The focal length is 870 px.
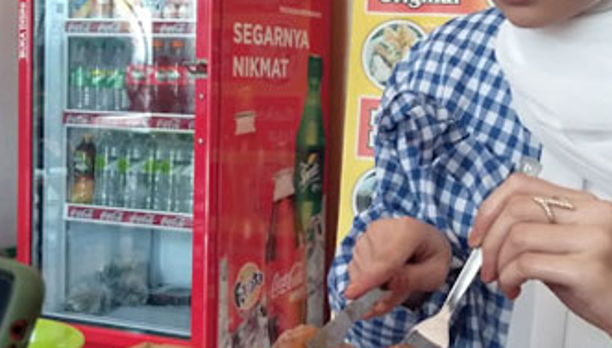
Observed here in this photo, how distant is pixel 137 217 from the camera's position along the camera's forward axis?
3209mm

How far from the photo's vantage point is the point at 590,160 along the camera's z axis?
110 cm

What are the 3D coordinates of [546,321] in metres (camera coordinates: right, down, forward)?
(0.32, 0.20, 1.16)

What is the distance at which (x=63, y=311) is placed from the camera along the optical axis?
341cm

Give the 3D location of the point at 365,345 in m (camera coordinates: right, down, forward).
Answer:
(0.09, 0.26, 1.36)

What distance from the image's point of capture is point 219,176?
3011mm

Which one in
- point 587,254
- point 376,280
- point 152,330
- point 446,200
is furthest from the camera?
point 152,330

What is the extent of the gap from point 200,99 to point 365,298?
2.01 meters

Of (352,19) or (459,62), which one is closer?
(459,62)

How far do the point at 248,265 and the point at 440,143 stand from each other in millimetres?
1961

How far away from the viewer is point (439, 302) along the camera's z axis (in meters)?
1.28

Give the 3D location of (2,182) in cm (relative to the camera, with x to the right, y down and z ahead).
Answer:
(-120, 3, 354)

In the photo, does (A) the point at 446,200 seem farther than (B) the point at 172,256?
No

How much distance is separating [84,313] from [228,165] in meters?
0.89

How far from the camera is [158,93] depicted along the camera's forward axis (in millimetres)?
3181

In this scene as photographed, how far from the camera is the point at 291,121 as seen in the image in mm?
3443

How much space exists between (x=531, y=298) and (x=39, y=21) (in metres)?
2.54

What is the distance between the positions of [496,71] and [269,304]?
2208 mm

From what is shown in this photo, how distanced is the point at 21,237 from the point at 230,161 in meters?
0.85

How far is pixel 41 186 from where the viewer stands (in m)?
3.30

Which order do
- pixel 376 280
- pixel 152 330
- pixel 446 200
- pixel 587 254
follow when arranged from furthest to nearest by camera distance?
1. pixel 152 330
2. pixel 446 200
3. pixel 376 280
4. pixel 587 254

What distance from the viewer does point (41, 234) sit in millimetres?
3338
